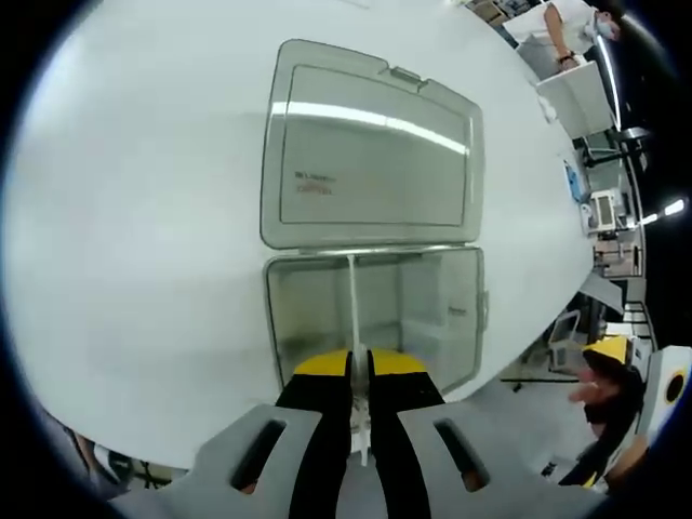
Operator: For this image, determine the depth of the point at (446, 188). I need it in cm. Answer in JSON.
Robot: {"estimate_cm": 15.9}
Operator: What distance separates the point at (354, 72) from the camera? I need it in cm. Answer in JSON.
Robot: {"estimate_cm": 10.6}
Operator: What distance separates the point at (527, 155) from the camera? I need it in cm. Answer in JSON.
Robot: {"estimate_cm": 34.5}
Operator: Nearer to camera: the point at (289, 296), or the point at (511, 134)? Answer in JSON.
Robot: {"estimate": "point at (289, 296)"}
